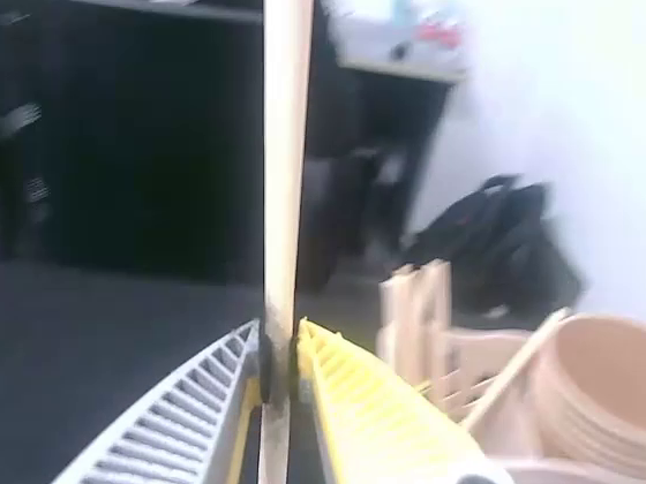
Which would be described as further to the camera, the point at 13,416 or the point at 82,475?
the point at 13,416

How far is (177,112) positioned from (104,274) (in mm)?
210

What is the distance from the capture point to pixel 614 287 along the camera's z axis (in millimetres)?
994

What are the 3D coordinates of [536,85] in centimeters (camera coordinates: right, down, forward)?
(53.0, -38.7, 130.3)

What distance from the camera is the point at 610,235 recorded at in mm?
1027

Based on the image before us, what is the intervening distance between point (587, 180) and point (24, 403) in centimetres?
109.1

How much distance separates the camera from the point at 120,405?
38.4cm

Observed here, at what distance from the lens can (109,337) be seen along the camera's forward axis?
436 mm

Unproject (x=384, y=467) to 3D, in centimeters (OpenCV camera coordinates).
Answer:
(0.9, 3.5, 8.1)

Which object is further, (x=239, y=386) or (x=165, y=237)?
(x=165, y=237)

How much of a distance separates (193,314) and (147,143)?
0.835 ft

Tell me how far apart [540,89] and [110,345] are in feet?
3.92

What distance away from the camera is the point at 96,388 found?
1.282 ft

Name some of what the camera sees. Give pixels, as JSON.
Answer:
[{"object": "chopstick", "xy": [287, 143]}]

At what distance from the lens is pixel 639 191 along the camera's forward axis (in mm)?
961

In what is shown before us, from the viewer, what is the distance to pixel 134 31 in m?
0.56

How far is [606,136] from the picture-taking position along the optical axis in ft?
3.48
